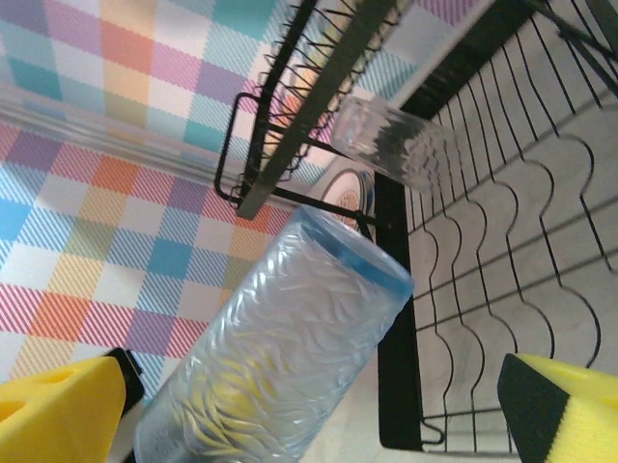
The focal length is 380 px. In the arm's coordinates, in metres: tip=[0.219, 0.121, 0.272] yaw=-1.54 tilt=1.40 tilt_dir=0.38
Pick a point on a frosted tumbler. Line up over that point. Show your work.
Frosted tumbler: pixel (268, 370)
Where the gripper would land: right of the image
Error right in the image ≈ -0.065 m
Error up in the image ≈ 0.027 m
Image right, in the arm's axes = (cos(yaw), sin(yaw)) = (cos(-1.54), sin(-1.54)) = (0.031, -1.000)
Image up, in the arm's axes = (-sin(yaw), cos(yaw)) = (1.000, 0.031)
Move = error right × image right + error up × image up = -0.065 × (0.031, -1.000) + 0.027 × (1.000, 0.031) = (0.025, 0.066) m
Target = tip + move = (0.219, 0.121) + (0.025, 0.066) = (0.244, 0.187) m
Length of the move = √(0.025² + 0.066²) = 0.071 m
Already lined up (within 0.02 m)? 0.071 ≥ 0.02, so no
